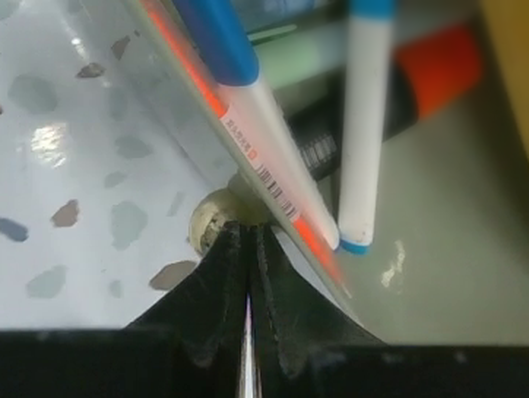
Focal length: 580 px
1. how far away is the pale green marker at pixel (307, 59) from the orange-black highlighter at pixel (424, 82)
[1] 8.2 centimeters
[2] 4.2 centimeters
2
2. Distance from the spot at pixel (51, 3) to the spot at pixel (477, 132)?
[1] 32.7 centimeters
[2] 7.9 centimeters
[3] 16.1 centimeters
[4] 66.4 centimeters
3
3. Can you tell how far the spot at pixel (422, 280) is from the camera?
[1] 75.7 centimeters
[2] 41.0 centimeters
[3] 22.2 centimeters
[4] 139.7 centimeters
3
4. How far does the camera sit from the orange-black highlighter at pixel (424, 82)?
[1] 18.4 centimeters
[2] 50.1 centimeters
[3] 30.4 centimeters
1
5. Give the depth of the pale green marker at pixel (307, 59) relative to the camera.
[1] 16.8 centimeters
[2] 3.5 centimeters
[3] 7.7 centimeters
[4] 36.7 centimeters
1
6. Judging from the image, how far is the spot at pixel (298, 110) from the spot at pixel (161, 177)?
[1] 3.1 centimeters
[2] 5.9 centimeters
2
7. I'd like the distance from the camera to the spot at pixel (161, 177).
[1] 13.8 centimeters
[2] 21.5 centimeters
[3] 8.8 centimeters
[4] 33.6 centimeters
2
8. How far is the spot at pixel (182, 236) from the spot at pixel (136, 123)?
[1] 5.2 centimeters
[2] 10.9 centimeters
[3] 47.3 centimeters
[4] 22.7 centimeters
1
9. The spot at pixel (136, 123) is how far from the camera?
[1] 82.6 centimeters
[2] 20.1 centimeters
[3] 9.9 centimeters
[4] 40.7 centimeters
2
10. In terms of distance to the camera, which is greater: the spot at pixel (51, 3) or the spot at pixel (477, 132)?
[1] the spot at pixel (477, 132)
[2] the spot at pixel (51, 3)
1
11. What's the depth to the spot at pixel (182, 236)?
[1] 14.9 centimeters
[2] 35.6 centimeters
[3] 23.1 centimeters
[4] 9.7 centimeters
3
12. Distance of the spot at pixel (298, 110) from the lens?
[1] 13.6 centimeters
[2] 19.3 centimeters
2
